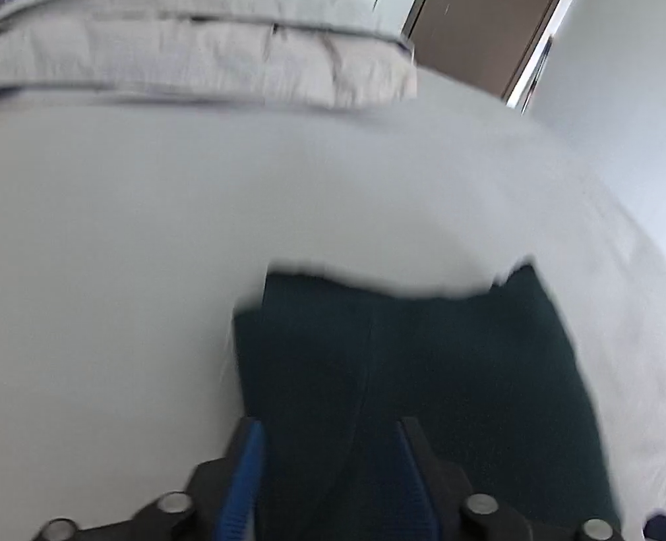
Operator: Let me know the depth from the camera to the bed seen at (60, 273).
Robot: 9.2 in
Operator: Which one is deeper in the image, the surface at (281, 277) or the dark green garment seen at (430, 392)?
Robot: The surface at (281, 277)
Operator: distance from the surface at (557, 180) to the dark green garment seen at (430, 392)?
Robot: 28.7 in
